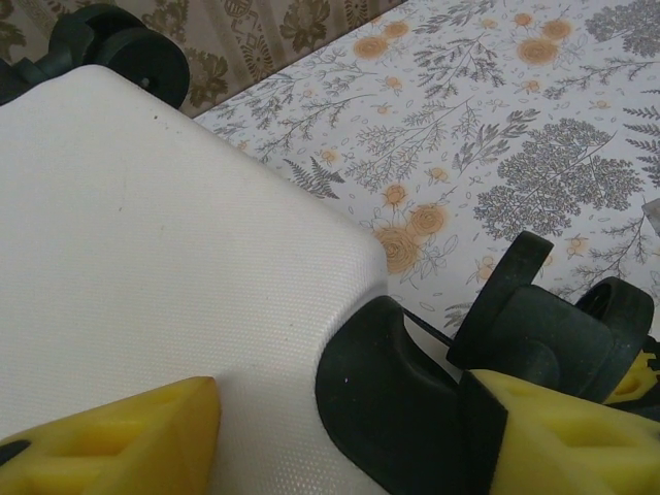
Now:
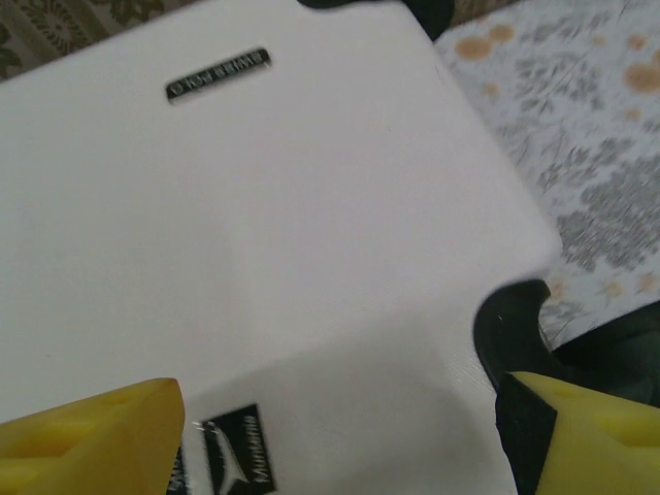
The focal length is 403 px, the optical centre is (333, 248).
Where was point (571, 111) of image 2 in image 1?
[475, 91]
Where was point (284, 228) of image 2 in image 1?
[85, 227]
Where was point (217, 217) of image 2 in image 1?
[6, 229]
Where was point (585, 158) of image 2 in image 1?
[495, 133]
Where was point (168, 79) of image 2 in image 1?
out of view
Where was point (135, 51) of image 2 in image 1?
out of view
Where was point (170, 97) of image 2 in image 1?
out of view
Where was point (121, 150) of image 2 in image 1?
out of view
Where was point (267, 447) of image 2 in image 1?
out of view
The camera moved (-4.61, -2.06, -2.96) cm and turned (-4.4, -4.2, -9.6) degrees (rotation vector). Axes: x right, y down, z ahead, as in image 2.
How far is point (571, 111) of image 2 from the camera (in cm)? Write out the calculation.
In image 1: (475, 91)
Lens distortion: small
Corrected for the turn = (475, 91) rotated by (4.4, 4.2, 9.6) degrees = (543, 79)
Shift in y = 79 − 111 = -32 px
Pixels from centre = 79 − 248 = -169 px
Depth = (focal length × move down − pixels from centre × move ahead) ÷ shift = (403 × (-2.06) − (-169) × (-2.96)) ÷ (-32) = (-830.18 − 500.24) ÷ (-32) = -1330.42 ÷ (-32) = 41.6 cm
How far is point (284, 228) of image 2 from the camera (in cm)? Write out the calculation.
In image 1: (85, 227)
Lens distortion: small
Corrected for the turn = (85, 227) rotated by (4.4, 4.2, 9.6) degrees = (131, 160)
Shift in x = 131 − 284 = -153 px
Pixels from centre = 131 − 333 = -202 px
Depth = (focal length × move right − pixels from centre × move ahead) ÷ shift = (403 × (-4.61) − (-202) × (-2.96)) ÷ (-153) = (-1857.83 − 597.92) ÷ (-153) = -2455.75 ÷ (-153) = 16.1 cm
